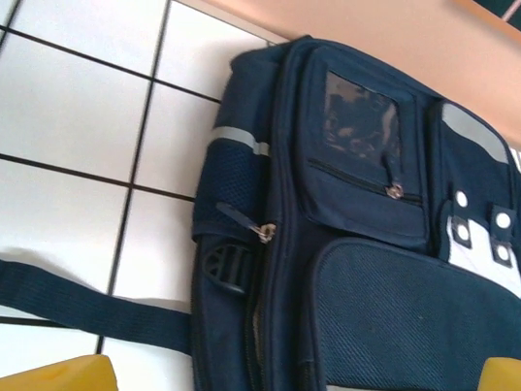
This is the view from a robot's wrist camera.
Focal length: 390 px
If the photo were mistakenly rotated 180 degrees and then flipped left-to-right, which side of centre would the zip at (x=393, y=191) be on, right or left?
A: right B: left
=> A: right
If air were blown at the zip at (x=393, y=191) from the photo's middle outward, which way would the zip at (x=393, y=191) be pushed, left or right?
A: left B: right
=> B: right
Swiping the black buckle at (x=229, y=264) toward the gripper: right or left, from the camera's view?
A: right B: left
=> A: right
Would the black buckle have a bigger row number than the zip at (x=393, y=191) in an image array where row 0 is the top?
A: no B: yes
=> B: yes
